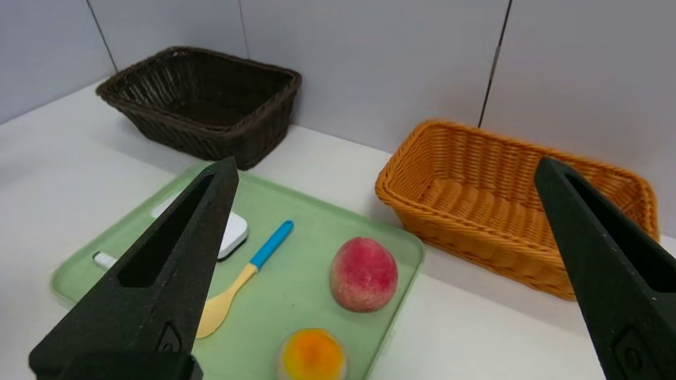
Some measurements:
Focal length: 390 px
<question>Is the spot at (133, 33) less than 20 inches out from the lens? Answer yes or no.</question>
<answer>No</answer>
<question>Please tell me the depth of the spot at (474, 360) as seen from the camera. I need it in inches. Round it.</question>
<answer>15</answer>
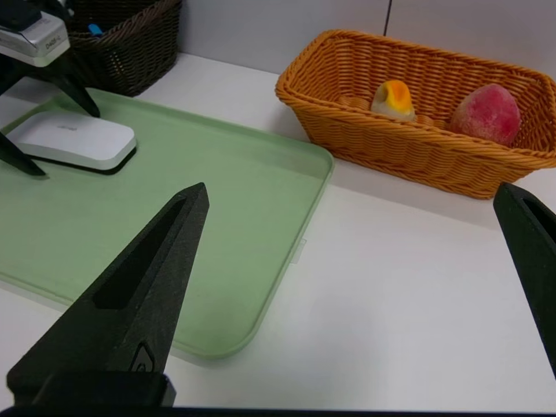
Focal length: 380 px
<question>Is the spot at (446, 193) less than 9 inches out from the lens? Answer yes or no.</question>
<answer>No</answer>
<question>Please tell me the depth of the spot at (391, 128) as seen from the camera. I need it in inches. Round it.</question>
<answer>14</answer>
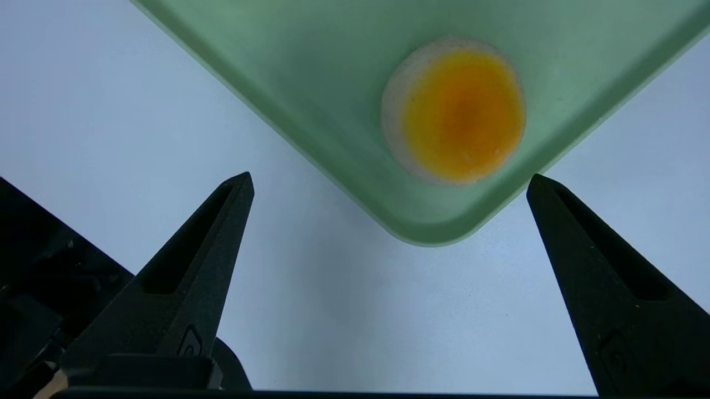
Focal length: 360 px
<question>Is the spot at (495, 194) less than 10 inches out from the lens? Answer yes or no.</question>
<answer>Yes</answer>
<question>Please tell me the depth of the spot at (228, 302) as seen from the camera. I need it in inches. Round it.</question>
<answer>9</answer>
